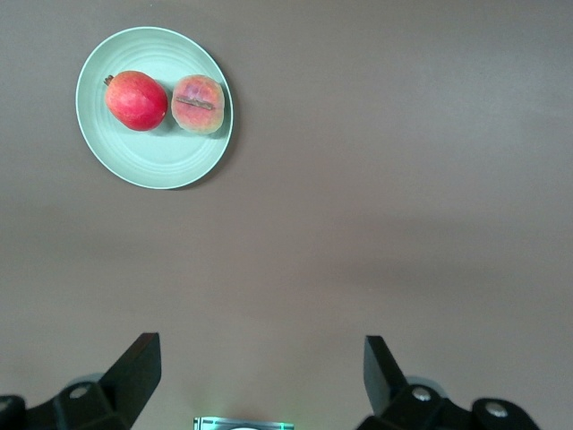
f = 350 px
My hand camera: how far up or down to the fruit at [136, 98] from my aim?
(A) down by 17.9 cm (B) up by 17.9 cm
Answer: B
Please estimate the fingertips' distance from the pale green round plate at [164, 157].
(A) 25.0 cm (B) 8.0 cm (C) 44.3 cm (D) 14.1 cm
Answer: C
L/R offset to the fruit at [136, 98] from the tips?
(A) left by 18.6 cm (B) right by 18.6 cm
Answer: A
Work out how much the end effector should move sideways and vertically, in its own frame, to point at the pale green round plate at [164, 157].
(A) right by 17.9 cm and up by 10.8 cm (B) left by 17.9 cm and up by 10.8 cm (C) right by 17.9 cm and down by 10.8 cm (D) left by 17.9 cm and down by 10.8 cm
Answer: B
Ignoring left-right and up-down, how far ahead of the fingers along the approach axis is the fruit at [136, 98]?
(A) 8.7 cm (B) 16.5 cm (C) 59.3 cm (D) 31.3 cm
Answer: D
